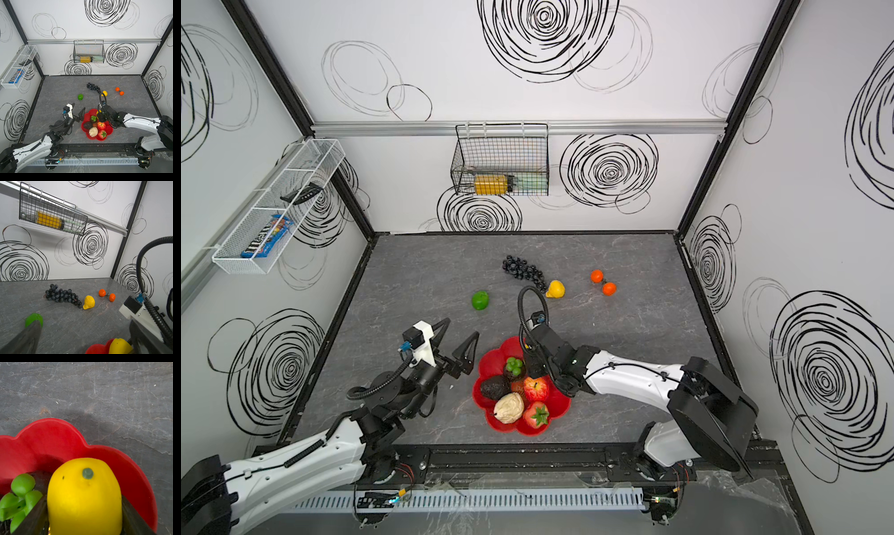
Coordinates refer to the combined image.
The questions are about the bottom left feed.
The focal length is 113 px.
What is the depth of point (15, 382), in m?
0.21
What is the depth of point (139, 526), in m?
0.06
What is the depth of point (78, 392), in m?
0.18
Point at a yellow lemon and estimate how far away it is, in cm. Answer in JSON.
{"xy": [84, 493], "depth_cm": 6.3}
